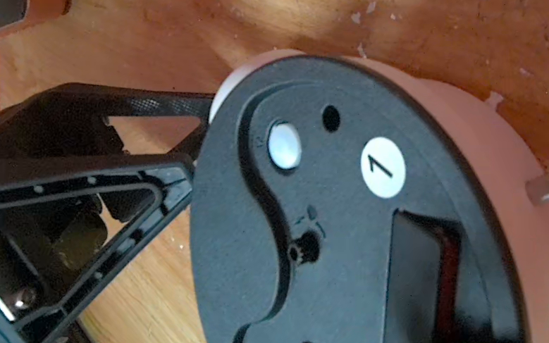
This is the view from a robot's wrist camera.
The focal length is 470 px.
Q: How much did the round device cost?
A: I can't tell its price from the photo.
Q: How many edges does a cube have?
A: A cube has 12 edges.
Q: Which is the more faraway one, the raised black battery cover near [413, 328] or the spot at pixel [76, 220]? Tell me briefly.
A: Probably the spot at pixel [76, 220].
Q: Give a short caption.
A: Gripper beside a round device on wood
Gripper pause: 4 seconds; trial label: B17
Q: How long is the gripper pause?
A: 4 seconds
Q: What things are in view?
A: A round device with a black back, a black gripper, a wooden surface
